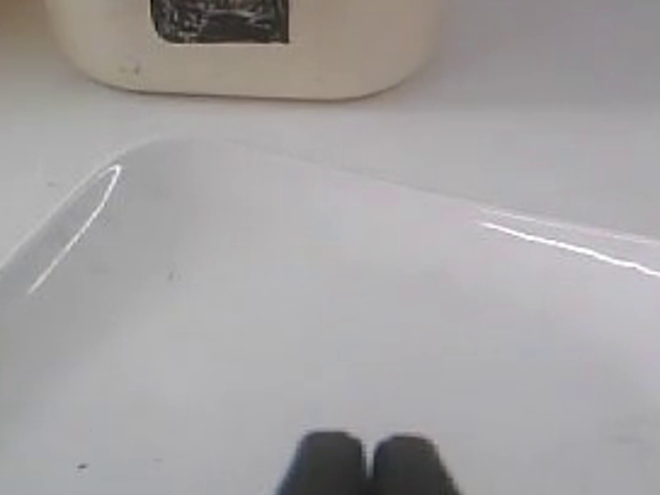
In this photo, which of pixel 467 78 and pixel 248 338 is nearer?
pixel 248 338

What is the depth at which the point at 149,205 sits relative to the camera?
16.33 inches

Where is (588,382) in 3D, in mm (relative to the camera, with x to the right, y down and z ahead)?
(75, 39, 346)

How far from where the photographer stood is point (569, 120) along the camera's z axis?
1.503ft

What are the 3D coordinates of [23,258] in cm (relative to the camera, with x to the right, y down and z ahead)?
(-9.6, 0.3, 38.0)

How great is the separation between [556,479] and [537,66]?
0.222 m

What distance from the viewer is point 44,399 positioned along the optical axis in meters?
0.350

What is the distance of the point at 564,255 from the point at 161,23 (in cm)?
17.7

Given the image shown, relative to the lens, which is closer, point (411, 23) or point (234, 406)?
point (234, 406)

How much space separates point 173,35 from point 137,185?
6.8 centimetres

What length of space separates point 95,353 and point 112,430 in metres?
0.034

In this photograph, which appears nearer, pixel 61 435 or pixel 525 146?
pixel 61 435

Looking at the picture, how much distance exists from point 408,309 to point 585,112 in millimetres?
137

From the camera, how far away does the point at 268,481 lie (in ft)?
1.059

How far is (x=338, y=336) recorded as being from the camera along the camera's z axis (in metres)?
0.366

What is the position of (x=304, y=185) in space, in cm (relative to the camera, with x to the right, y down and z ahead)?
(-0.9, -2.1, 40.7)

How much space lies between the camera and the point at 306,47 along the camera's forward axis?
0.449m

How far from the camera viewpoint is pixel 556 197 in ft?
1.375

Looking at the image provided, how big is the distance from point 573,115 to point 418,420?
0.571ft

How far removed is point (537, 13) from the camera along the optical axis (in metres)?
0.528

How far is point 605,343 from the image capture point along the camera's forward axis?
1.173ft
